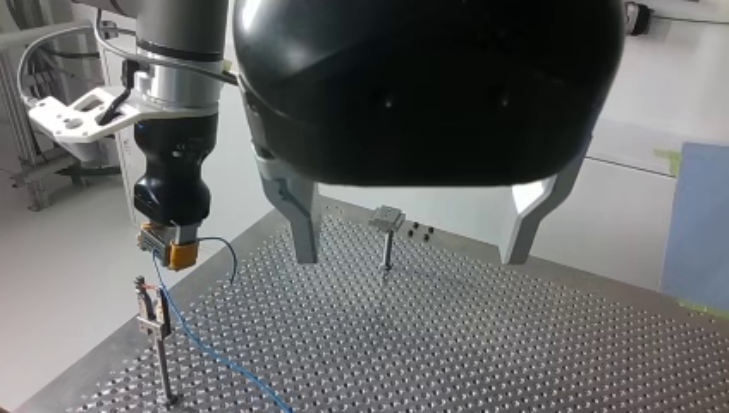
Compute the depth of the surface at x=207, y=212 in camera coordinates. I need it in meters. Number only.

0.55

Depth to the surface at x=86, y=57, please. I need it in meters. Number only.

2.01

Along the viewing direction, how far away is the surface at x=7, y=62 (meters)? Number only.

1.84

ok so the surface at x=59, y=283 and the surface at x=203, y=97, which one is further away from the camera in this shot

surface at x=59, y=283

What is the distance between the camera and the surface at x=482, y=264 (meters)? Number only.

0.87

Find the distance between the surface at x=581, y=229 and the camera. I need it in meters. Number only.

1.32

